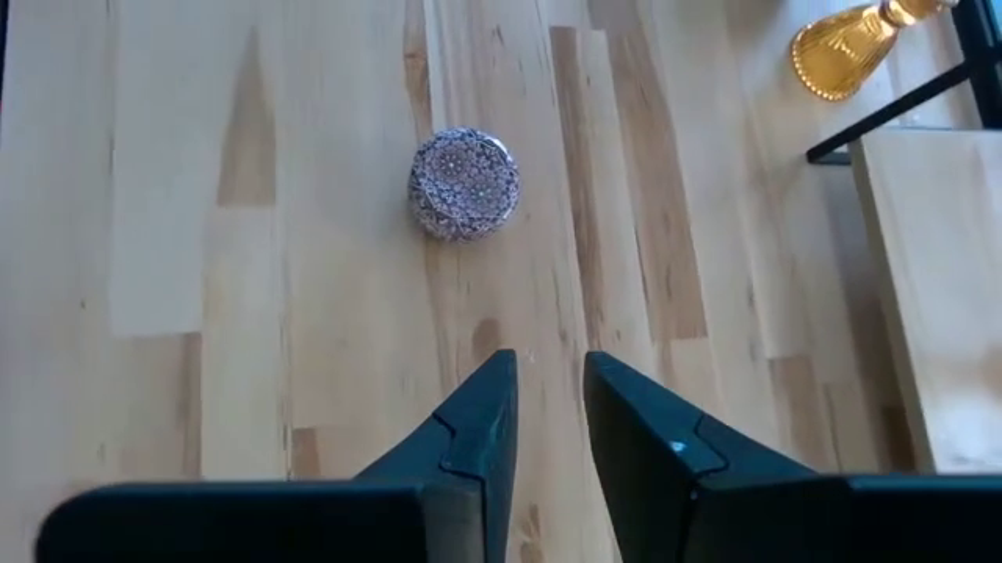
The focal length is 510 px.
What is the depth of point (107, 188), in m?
0.273
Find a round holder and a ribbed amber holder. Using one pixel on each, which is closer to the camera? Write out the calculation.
Round holder: pixel (464, 172), depth ≈ 28.3 cm
Ribbed amber holder: pixel (839, 47), depth ≈ 39.5 cm
Compare the depths: 28.3 < 39.5
Closer: round holder
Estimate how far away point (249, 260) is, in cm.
28.4
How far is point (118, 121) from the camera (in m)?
0.280
